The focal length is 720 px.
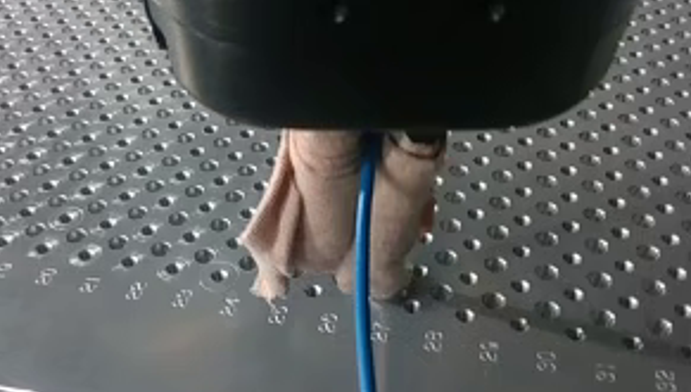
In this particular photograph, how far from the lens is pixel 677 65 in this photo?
0.419 m

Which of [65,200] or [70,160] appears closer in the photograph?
[65,200]

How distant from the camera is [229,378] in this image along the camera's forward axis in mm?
254

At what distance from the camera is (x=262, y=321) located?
0.902 feet

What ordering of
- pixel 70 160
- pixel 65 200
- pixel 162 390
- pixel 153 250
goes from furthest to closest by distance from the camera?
1. pixel 70 160
2. pixel 65 200
3. pixel 153 250
4. pixel 162 390

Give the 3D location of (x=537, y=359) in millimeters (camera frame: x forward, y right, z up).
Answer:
(262, 69, -59)

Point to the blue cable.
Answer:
[364, 364]

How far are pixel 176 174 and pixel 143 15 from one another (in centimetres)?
18.1

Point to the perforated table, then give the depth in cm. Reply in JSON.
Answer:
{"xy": [15, 129], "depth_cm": 37.8}

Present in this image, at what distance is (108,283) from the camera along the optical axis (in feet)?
0.953

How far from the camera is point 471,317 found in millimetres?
279

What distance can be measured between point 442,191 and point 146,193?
138mm

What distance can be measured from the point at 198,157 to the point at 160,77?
86 millimetres

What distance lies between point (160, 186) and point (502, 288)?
16.5cm

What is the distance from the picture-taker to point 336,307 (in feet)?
0.919

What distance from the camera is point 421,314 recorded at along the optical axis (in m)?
0.277

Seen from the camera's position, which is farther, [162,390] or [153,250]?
[153,250]

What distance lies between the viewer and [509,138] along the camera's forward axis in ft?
1.198

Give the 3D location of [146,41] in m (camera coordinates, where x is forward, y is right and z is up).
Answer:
(0.450, -0.126, 0.097)
